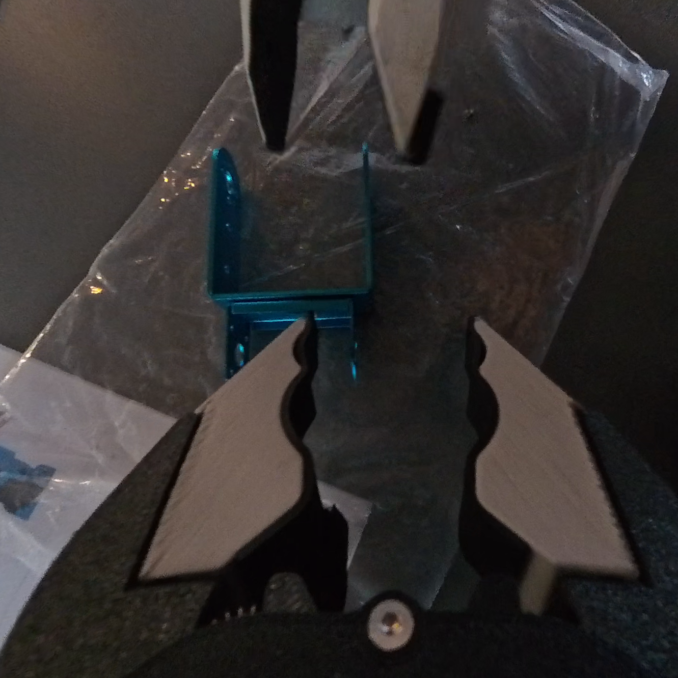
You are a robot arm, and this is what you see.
Find the distance between the blue metal U-shaped bracket located at (292, 293) and the camera.
14.0 centimeters
The spot at (62, 173) nearer to the lens than the spot at (619, 506)? (Y/N)
N
Would you say the spot at (507, 45) or the spot at (509, 672) is farther from the camera?
The spot at (507, 45)
Range to the spot at (176, 666)?
4.9 centimeters
